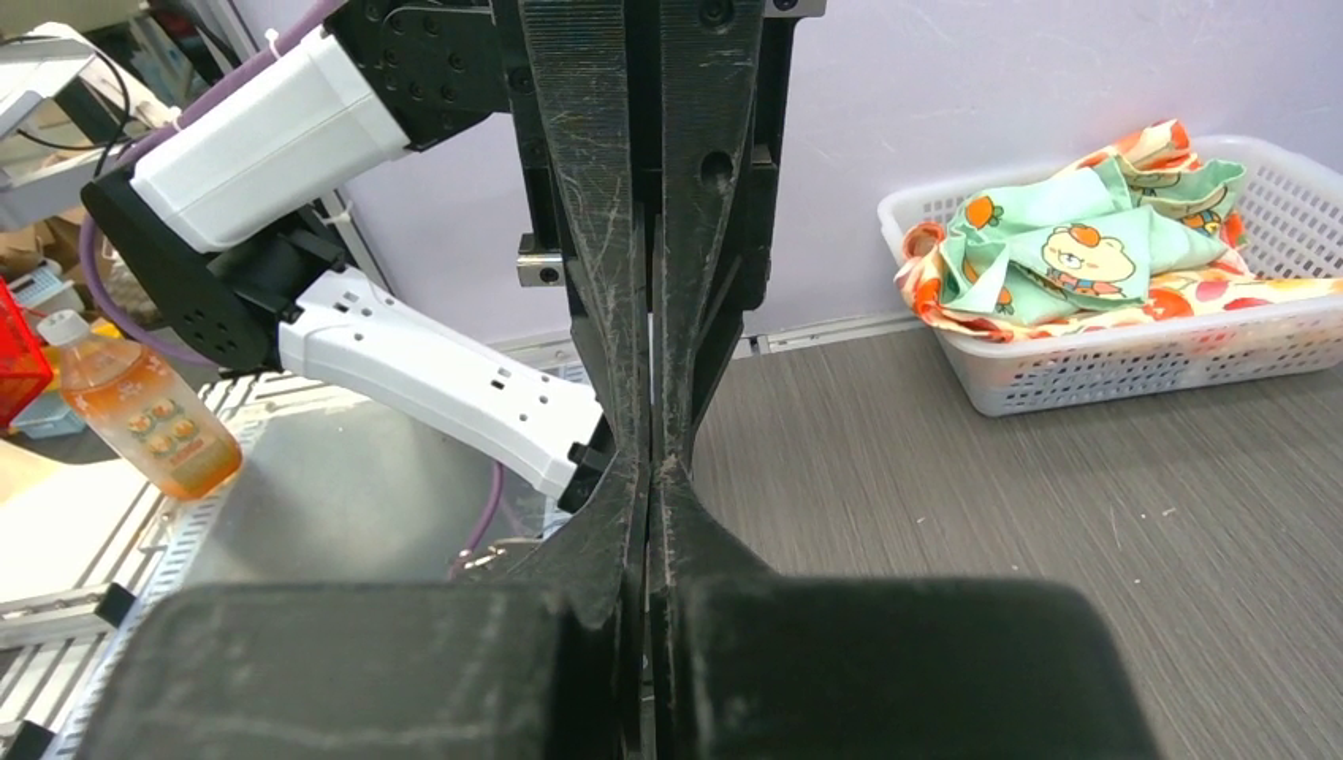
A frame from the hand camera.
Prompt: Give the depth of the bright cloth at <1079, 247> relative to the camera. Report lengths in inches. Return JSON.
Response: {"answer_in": 22.2}

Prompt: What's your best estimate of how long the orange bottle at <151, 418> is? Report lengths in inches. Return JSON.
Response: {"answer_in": 7.1}

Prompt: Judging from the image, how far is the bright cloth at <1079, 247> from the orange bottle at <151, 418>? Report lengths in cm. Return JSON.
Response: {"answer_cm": 81.6}

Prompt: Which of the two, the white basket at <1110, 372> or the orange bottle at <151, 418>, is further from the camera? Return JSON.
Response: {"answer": "orange bottle"}

